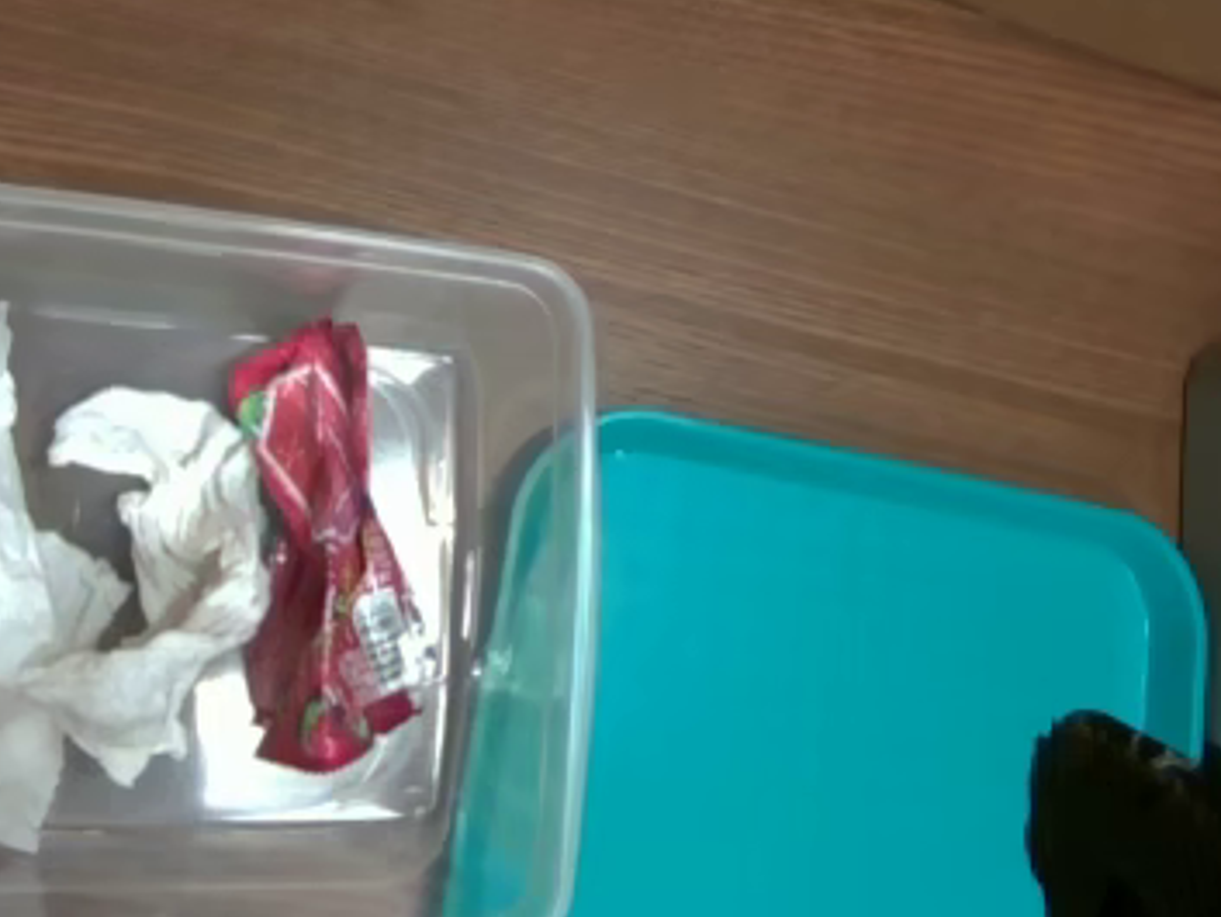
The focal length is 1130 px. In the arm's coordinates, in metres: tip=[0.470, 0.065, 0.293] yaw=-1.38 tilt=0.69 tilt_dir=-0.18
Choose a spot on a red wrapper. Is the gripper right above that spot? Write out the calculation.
Red wrapper: pixel (333, 655)
Where the gripper would land: (256, 612)
Offset right in the picture: about 0.024 m
Offset up in the picture: about -0.014 m
Picture right, in the arm's axes = (cos(yaw), sin(yaw)) = (cos(-1.38), sin(-1.38)) = (0.190, -0.982)
Picture up, in the arm's axes = (-sin(yaw), cos(yaw)) = (0.982, 0.190)
Move = offset right * picture right + offset up * picture up = 0.024 * (0.190, -0.982) + (-0.014) * (0.982, 0.190) = (-0.009, -0.026) m
New position = tip + move = (0.470, 0.065) + (-0.009, -0.026) = (0.461, 0.039) m
Length of the move = sqrt((-0.009)^2 + (-0.026)^2) = 0.028 m
Lined up (within 0.02 m)? 0.028 >= 0.02, so no
